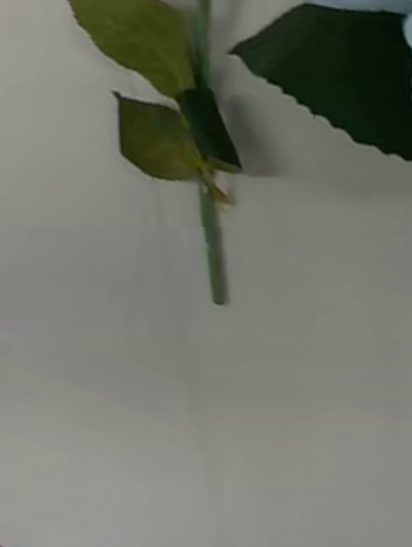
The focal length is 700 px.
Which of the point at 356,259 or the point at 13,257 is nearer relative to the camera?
the point at 356,259

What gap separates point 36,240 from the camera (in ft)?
1.26

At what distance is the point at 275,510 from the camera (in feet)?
1.26

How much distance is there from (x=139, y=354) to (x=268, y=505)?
10.8 cm

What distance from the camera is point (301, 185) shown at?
296mm

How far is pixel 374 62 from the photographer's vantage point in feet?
0.67

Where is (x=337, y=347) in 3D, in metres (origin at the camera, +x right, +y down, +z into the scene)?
(0.059, 0.033, 0.323)

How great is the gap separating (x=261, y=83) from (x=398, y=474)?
194mm

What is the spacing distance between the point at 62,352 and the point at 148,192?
13.0 centimetres

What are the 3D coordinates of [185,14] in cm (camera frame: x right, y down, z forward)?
(-0.9, -11.0, 28.6)

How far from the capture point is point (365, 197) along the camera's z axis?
28.6 centimetres

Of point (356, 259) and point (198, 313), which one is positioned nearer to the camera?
point (356, 259)

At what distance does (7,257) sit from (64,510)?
19.1 cm

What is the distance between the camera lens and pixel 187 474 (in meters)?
0.41

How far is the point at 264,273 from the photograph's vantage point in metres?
0.32

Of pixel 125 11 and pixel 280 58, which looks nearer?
pixel 280 58

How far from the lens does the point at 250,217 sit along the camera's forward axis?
1.032ft

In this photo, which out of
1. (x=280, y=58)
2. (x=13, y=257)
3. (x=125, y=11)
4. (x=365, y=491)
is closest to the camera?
(x=280, y=58)

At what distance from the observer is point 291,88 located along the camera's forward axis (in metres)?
0.20

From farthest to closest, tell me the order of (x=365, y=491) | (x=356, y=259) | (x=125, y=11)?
(x=365, y=491) → (x=356, y=259) → (x=125, y=11)

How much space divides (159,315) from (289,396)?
7.8cm

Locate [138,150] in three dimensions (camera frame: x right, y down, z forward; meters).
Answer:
(-0.031, -0.056, 0.309)

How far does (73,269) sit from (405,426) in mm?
187
